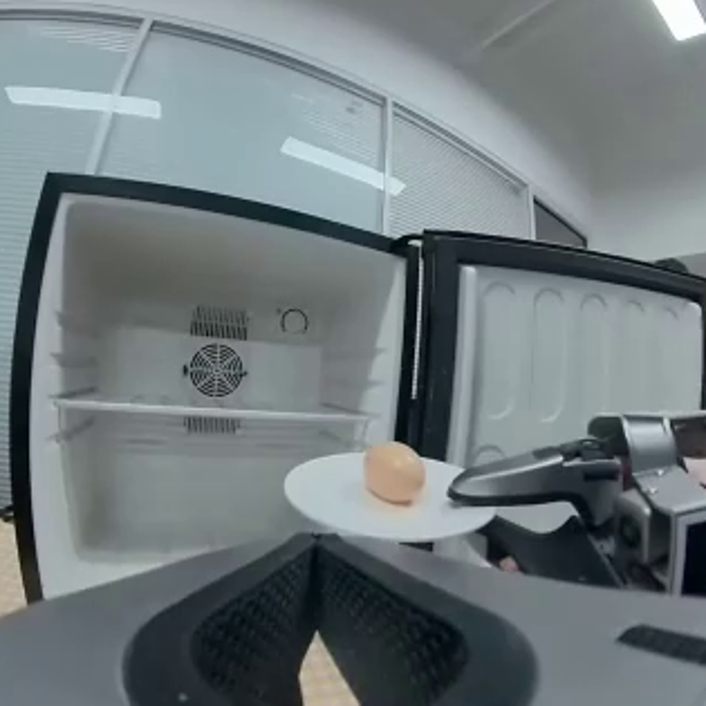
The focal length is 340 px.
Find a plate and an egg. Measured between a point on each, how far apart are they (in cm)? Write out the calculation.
Plate: at (328, 491), depth: about 22.3 cm
Egg: at (393, 467), depth: about 22.2 cm
Gap across the image: about 4.7 cm
Depth gap = 22.3 - 22.2 = 0.1 cm
Distance = sqrt(gap across the image^2 + depth gap^2) = sqrt(4.7^2 + 0.1^2) = 4.7 cm
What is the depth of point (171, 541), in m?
0.444
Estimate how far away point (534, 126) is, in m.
1.850
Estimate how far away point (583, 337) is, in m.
0.321
